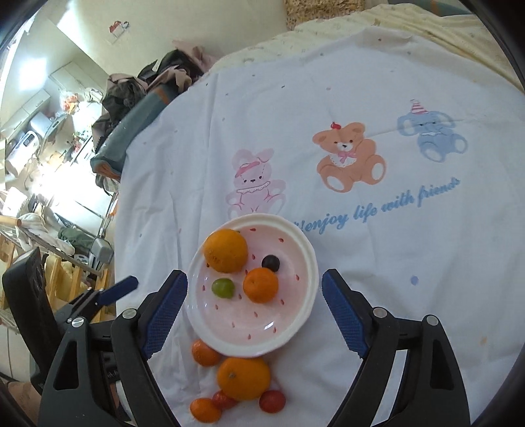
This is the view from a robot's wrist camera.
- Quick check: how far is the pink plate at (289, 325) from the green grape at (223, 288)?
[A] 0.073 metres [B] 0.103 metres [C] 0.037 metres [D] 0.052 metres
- [B]
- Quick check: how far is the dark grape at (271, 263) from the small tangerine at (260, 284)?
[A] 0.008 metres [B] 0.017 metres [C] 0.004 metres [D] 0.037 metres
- [D]
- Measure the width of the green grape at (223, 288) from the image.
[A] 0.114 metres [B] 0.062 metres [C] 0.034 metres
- [C]
